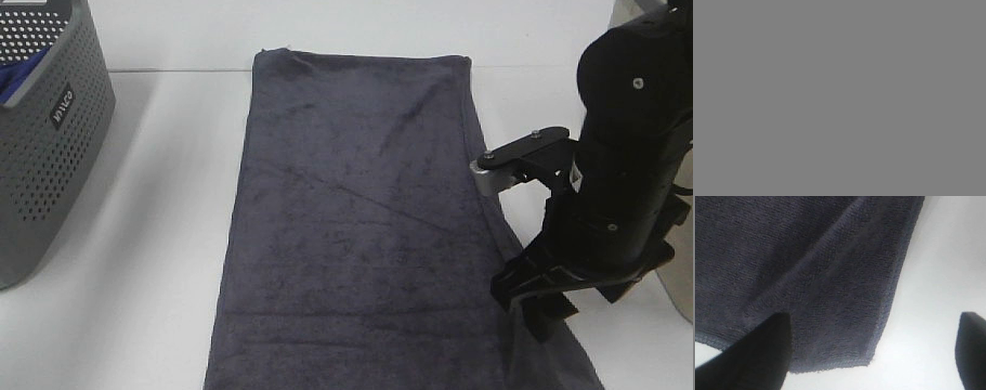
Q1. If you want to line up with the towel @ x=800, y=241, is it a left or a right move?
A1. left

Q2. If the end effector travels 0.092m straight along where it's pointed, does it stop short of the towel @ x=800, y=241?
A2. nope

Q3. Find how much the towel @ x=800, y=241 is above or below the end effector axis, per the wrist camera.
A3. up 0.02m

